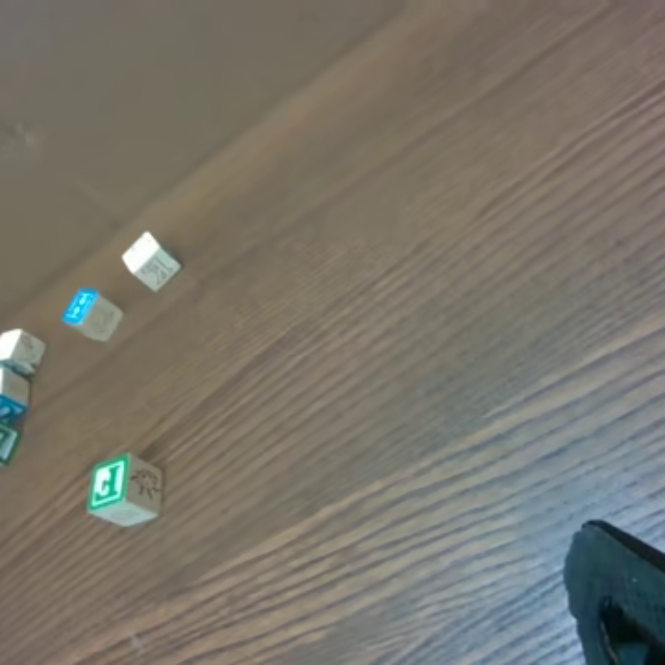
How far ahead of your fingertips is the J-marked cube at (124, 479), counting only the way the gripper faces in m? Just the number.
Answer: 0.21
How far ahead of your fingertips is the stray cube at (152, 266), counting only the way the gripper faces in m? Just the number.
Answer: 0.37
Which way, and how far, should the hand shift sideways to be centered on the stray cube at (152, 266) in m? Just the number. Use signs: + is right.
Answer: -0.10
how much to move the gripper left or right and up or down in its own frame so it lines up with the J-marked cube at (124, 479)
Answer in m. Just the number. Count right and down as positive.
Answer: [-0.09, 0.15]
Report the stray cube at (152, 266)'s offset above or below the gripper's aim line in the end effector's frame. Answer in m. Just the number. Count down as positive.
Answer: 0.08
